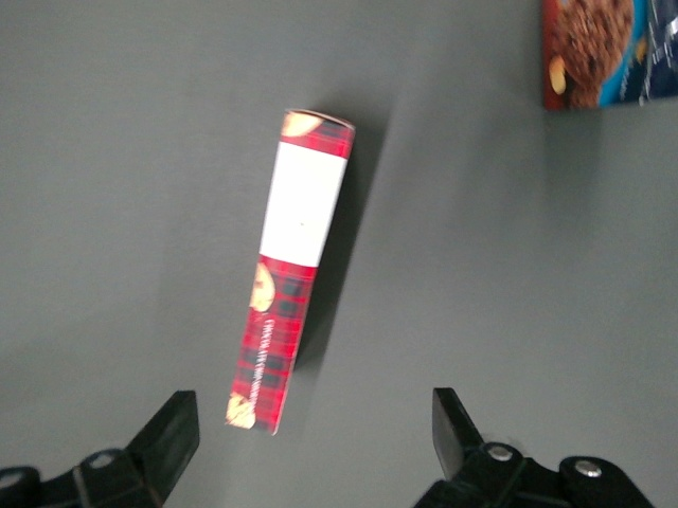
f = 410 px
[request] Let me know the depth of the spot at (543,420). Measure in m.
[reply] 0.385 metres
[request] How far is the spot at (521,270) from the spot at (39,187)? Measure in m.
[reply] 0.404 metres
[request] I want to know how far the spot at (17,456) is from the camera. Measure in m.
[reply] 0.430 metres
[request] camera to the spot at (581,185) distance pls
Measure in m.
[reply] 0.318 metres
[request] If you stretched a string from the spot at (198,276) straight to the spot at (543,420), how long would it be? Measure in m.
[reply] 0.344 metres
[request] is the spot at (521,270) further away than 0.16 metres from cam
[reply] yes
[request] Judging from the image, how far is the spot at (17,456) from the spot at (235,217)? Measure in m.
[reply] 0.364 metres
